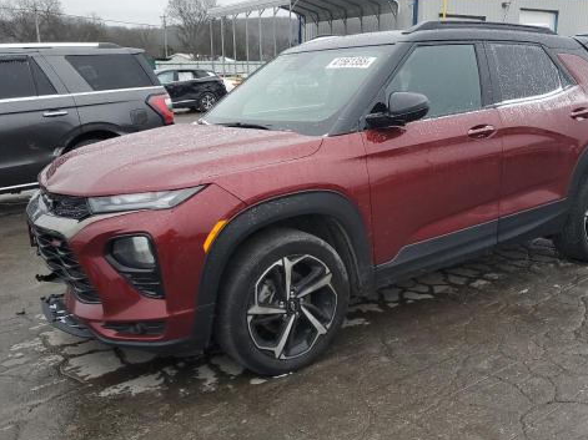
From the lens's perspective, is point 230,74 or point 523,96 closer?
point 523,96

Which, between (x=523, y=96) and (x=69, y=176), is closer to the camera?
(x=69, y=176)

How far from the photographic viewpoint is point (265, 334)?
3.17 metres

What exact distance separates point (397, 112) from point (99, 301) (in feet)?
5.91

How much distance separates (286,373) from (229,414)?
427 mm

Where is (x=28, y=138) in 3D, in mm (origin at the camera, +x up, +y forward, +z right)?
(880, 6512, -2884)

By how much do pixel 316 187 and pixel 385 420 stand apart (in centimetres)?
117

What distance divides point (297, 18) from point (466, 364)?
94.3 ft

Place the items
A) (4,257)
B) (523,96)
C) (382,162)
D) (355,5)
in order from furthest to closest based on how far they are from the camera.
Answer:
(355,5) > (4,257) > (523,96) > (382,162)

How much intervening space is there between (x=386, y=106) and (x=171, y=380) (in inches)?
75.0

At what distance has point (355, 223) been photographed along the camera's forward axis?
3.22 metres

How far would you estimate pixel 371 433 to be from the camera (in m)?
2.64

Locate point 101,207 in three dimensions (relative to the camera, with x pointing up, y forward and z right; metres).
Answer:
(0.06, 2.78, -0.89)

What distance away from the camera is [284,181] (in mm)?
2957

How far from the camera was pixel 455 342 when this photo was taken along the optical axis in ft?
11.4

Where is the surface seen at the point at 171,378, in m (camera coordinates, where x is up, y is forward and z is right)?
(-0.84, 3.17, -0.65)

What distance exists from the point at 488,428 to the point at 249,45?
28.9 meters

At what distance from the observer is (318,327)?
3177mm

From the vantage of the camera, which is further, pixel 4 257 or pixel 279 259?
pixel 4 257

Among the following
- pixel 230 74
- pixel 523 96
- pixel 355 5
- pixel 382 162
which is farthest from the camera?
pixel 230 74

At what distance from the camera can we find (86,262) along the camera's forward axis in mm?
2785

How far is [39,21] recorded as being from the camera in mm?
32212

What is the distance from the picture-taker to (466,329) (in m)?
3.63
